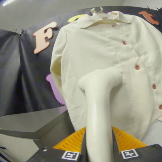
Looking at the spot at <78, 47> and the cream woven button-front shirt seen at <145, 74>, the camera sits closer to the cream woven button-front shirt seen at <145, 74>.
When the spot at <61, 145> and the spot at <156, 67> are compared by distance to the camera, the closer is the spot at <61, 145>.
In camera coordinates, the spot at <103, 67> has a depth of 26.0 cm.
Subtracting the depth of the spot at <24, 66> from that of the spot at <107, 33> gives -45.0 cm.
